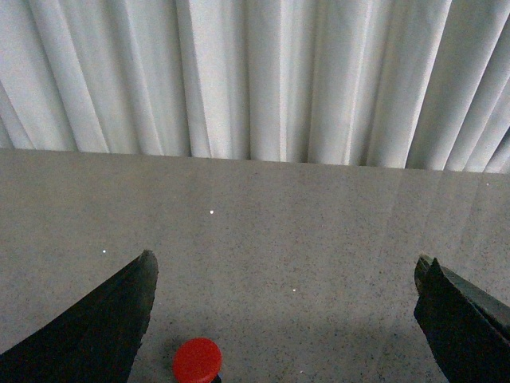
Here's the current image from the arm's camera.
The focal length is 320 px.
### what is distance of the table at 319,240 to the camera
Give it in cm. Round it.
Approximately 48 cm

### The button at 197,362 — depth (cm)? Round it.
Approximately 24 cm

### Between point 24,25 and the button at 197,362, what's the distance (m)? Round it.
Approximately 0.68 m

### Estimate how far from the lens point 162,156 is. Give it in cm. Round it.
Approximately 74 cm

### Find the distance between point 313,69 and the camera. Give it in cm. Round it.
Approximately 61 cm

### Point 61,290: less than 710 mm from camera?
Yes

